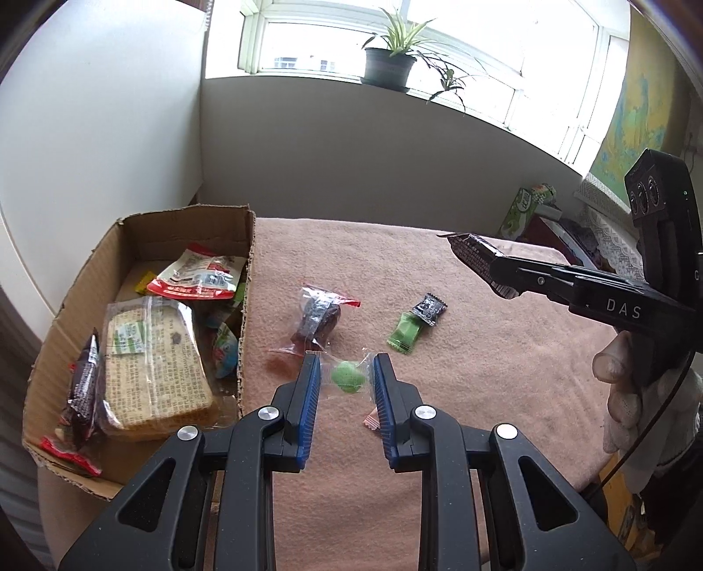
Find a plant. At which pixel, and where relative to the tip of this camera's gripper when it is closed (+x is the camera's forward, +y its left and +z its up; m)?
(389, 61), offset (0.380, -0.112, 0.641)

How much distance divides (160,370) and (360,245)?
0.873 feet

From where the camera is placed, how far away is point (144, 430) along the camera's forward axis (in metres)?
0.115

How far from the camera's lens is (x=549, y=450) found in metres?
0.173

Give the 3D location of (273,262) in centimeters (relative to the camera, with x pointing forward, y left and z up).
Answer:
(29.1, 8.0, 3.3)

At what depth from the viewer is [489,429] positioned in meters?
0.190

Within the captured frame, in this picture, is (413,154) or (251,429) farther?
(413,154)

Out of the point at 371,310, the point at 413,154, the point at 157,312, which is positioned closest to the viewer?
the point at 157,312

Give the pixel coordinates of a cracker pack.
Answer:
[150,355]

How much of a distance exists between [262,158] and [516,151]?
85.9 centimetres

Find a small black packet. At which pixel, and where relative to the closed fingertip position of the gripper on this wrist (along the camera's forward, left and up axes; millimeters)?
(430, 308), offset (144, -89, 18)

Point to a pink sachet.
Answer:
(372, 420)

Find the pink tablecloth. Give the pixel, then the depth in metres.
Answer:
[505,374], 0.235 metres

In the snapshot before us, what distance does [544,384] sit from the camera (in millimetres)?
229

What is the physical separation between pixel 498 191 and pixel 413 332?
88.6 cm

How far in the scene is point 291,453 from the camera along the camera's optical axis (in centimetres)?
6.5

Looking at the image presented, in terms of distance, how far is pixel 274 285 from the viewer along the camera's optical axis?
268 mm

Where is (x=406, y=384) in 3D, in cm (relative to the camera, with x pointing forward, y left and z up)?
(9.7, -2.3, -3.5)

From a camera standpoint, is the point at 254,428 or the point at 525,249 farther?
the point at 525,249

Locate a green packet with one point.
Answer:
(407, 334)

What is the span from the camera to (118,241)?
21.1 centimetres

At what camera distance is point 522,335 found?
280mm

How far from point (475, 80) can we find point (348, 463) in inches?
73.01
